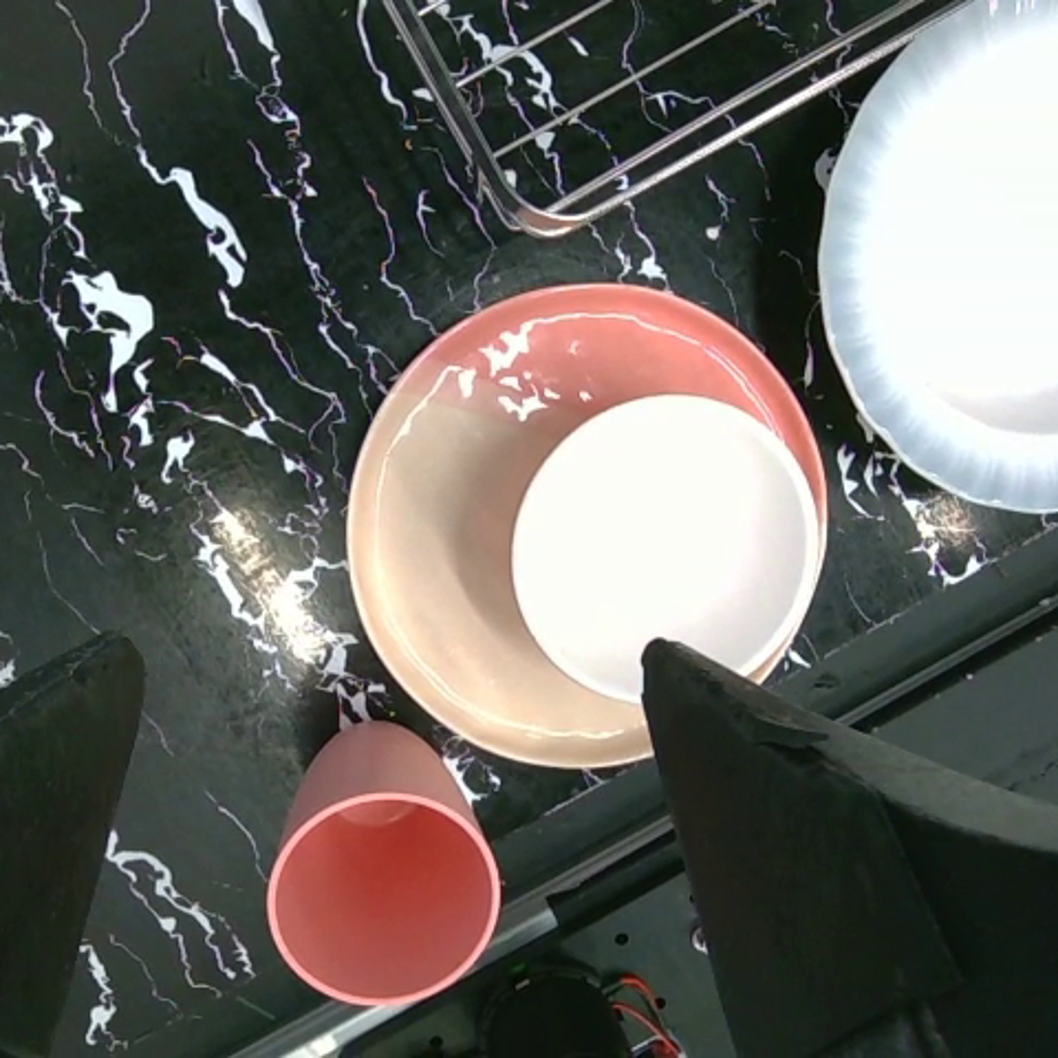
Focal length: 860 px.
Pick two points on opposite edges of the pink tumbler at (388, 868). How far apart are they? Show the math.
True size ≈ 7.7 cm
Endpoints: (282, 833), (500, 906)
Size in the image = √((500 − 282)² + (906 − 833)²) = 230 px
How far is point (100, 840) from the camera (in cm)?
12.7
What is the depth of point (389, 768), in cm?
31.1
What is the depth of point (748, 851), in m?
0.10
